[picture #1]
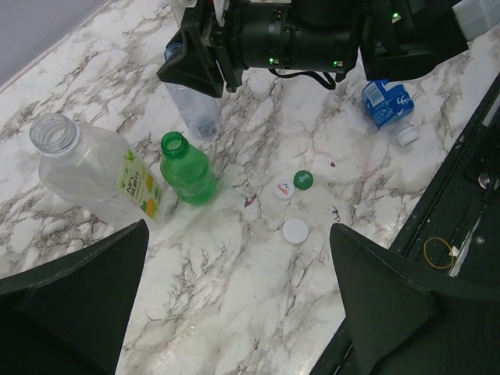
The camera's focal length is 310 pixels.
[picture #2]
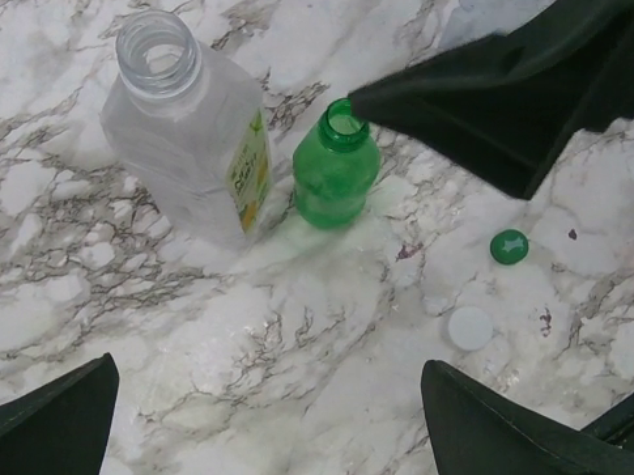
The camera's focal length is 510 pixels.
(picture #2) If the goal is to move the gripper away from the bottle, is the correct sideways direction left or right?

right

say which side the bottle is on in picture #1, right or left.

left

